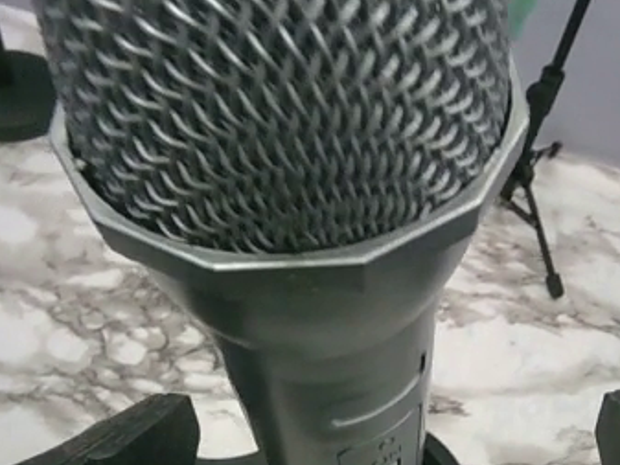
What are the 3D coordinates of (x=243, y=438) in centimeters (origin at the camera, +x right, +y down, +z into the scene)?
(-4.7, 14.7, 51.5)

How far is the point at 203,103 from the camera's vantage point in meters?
0.08

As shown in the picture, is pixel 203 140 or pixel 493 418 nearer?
pixel 203 140

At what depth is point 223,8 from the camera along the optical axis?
0.242 ft

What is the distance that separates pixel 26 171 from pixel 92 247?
0.333 ft

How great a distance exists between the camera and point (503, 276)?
629 millimetres

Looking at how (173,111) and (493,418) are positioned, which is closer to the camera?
(173,111)

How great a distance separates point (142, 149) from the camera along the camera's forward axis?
84 millimetres

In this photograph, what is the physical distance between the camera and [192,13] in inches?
2.94

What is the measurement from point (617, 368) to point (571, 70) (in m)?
0.29

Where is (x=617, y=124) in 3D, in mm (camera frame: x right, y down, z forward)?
(312, -112, 714)

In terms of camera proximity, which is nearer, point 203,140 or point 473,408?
point 203,140

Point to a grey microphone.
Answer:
(302, 147)

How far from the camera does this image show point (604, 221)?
0.69m

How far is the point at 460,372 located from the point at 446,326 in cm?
4.4

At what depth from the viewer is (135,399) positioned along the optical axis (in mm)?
529

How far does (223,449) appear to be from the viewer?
0.51m

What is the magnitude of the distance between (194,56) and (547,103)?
0.54 metres
